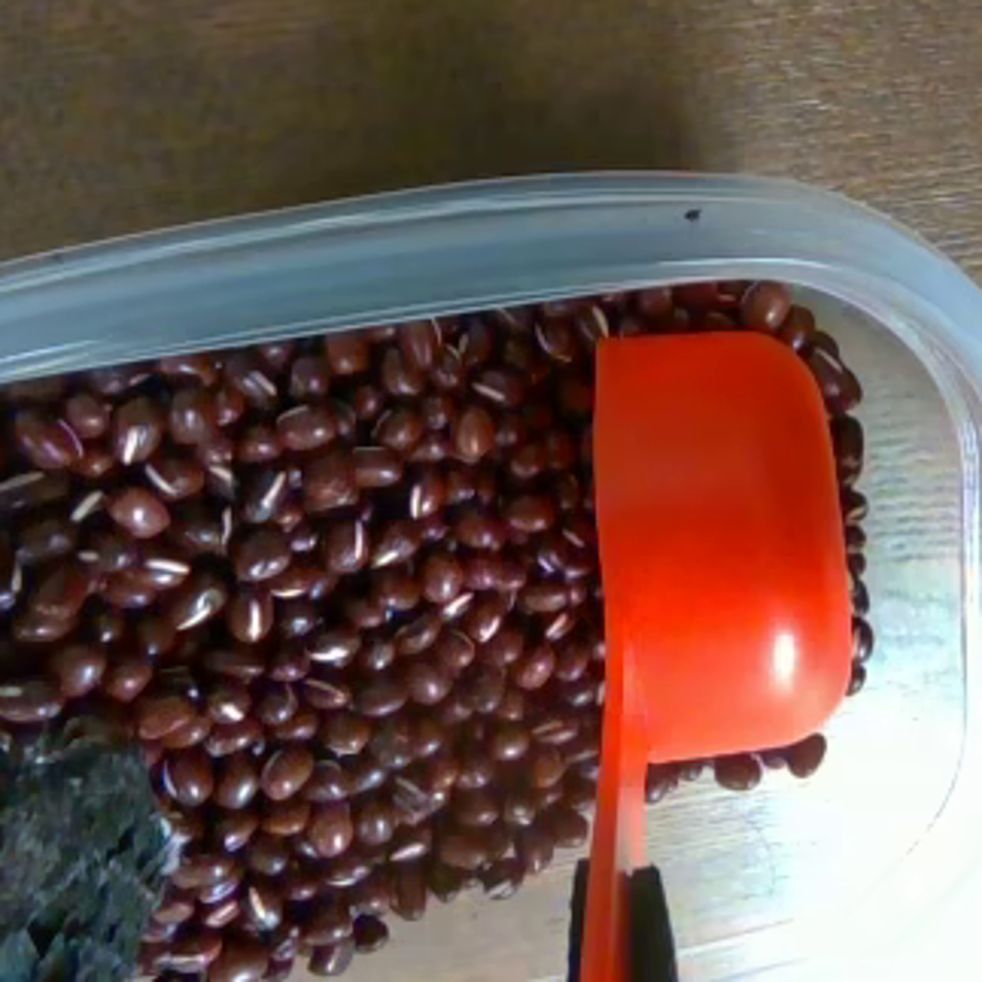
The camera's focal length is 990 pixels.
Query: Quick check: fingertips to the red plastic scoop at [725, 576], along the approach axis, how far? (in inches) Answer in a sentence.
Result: In the pointing direction, the distance still to close between the jaws and the red plastic scoop at [725, 576] is 1.2 inches.
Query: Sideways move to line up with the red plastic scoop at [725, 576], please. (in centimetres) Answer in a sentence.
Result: Laterally, the red plastic scoop at [725, 576] lies away from the gripper tips by 1.0 centimetres to the right.
